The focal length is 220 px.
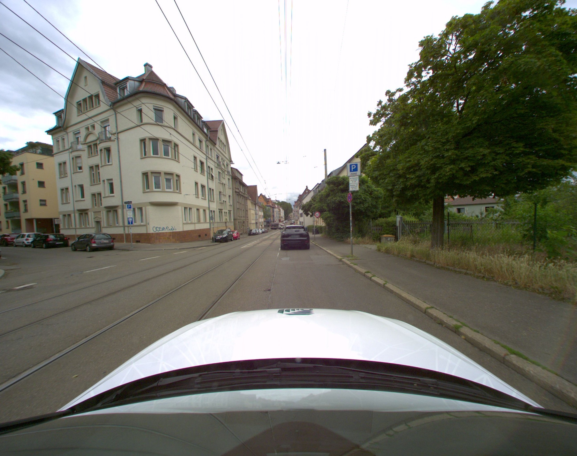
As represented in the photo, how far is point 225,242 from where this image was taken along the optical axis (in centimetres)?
2600

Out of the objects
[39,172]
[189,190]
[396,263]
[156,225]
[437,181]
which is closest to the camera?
[437,181]

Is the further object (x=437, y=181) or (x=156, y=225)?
(x=156, y=225)

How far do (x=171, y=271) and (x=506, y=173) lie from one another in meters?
10.4

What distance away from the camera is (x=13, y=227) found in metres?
35.4

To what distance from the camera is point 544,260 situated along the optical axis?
4890 mm

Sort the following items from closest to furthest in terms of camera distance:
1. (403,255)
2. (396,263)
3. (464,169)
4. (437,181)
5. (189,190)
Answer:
(464,169) → (437,181) → (396,263) → (403,255) → (189,190)

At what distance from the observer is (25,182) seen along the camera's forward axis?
32628 mm

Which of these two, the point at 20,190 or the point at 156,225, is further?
the point at 20,190

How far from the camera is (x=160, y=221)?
2183 centimetres

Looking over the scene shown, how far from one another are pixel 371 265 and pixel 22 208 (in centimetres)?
5159

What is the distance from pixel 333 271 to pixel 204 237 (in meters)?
25.8

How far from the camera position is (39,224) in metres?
34.6

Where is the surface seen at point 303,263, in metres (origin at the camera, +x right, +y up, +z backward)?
(0.43, -1.47, -8.85)

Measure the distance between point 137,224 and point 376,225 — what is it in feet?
74.6

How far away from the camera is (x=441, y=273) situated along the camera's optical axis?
5893 mm

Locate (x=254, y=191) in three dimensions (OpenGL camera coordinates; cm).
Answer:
(-1397, 1290, -7982)

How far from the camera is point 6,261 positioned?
13879 millimetres

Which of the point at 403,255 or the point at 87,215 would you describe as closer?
the point at 403,255

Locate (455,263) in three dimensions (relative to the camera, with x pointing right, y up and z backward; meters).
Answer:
(4.77, -1.05, -6.32)

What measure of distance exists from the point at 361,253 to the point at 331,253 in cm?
172

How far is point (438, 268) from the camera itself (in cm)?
650

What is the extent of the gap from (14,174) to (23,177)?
2710cm
